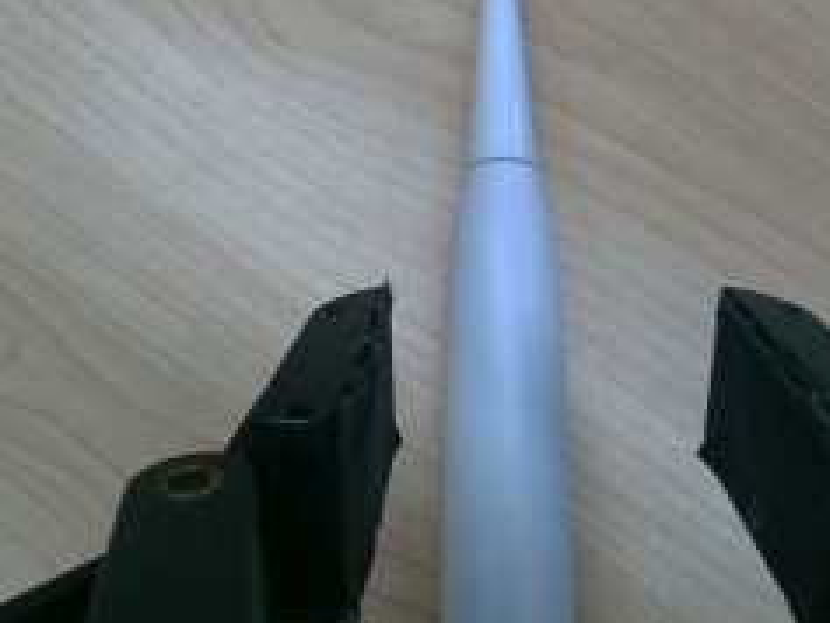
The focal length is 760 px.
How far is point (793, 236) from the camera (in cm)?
17.6
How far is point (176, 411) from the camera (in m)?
0.163
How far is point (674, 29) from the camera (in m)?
0.186
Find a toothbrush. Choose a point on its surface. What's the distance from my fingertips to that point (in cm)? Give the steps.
Where the fingertips would meet: at (549, 341), depth ≈ 11.2 cm
Toothbrush: at (509, 533), depth ≈ 12.9 cm
Ahead = object depth − fingertip depth = 12.9 − 11.2 = 1.7 cm
Right of the fingertips ≈ -0.5 cm
Down from the fingertips ≈ 3.4 cm
Total distance = √(ahead² + right² + down²) = √(1.7² + (-0.5)² + 3.4²) = 3.8 cm
